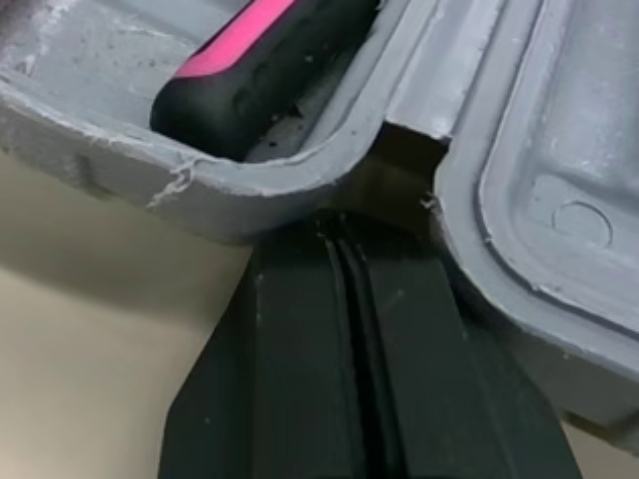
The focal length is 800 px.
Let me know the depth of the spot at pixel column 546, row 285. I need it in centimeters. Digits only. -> 7
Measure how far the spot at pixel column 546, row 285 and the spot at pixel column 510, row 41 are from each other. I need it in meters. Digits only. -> 0.03
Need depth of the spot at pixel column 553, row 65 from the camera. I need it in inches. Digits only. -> 4
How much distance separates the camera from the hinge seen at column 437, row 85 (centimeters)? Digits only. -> 8
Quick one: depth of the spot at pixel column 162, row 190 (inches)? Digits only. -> 3
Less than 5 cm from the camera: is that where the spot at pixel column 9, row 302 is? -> No
